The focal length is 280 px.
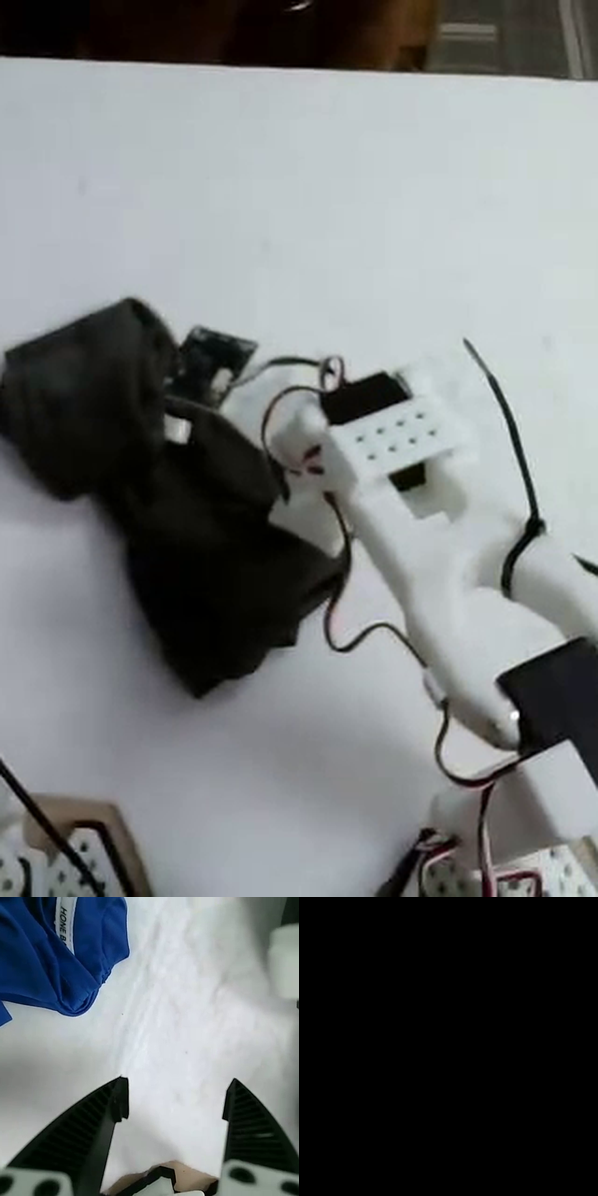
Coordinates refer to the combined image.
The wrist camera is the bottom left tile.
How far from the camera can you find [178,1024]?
198 millimetres

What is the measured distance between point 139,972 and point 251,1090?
0.402 feet

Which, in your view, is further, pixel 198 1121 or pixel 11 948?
pixel 198 1121

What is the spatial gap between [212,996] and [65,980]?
9.5cm

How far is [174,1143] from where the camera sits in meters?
0.24

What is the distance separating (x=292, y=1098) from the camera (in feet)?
0.73

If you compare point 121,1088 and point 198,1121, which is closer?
point 121,1088

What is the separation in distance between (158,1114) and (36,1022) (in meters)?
0.12

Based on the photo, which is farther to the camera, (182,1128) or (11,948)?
(182,1128)

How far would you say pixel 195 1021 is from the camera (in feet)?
0.65

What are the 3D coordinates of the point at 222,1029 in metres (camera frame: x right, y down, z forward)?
(0.051, -0.012, 0.199)

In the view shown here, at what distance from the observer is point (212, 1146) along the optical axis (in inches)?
9.43

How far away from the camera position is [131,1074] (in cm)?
21.2

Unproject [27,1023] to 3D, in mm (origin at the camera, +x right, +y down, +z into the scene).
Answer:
(-85, -16, 195)

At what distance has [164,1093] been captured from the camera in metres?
0.22

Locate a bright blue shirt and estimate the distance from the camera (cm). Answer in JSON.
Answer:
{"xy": [5, 953], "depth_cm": 14.9}

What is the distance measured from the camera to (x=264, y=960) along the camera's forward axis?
0.596 feet

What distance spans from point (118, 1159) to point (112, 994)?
0.14 m
